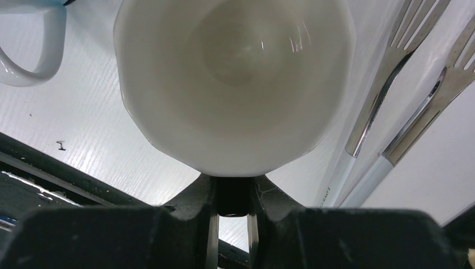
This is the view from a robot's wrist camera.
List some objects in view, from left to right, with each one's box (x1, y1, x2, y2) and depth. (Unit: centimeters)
1. white mug: [0, 0, 66, 87]; 16.1 cm
2. fork with white handle: [317, 0, 450, 207]; 18.8 cm
3. fork with white handle: [335, 16, 475, 207]; 20.4 cm

